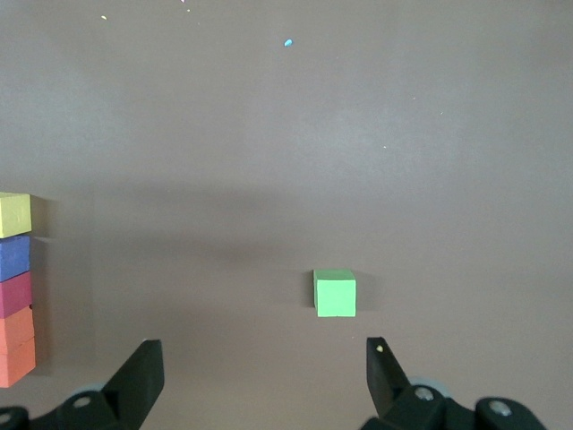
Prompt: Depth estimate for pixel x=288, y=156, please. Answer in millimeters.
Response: 559 mm

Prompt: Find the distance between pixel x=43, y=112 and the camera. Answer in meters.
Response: 0.560 m

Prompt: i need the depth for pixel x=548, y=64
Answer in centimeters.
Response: 52.5 cm

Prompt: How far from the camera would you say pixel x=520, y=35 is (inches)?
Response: 20.5 in

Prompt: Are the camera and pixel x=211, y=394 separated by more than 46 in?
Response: no

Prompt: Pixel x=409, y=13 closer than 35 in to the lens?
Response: yes

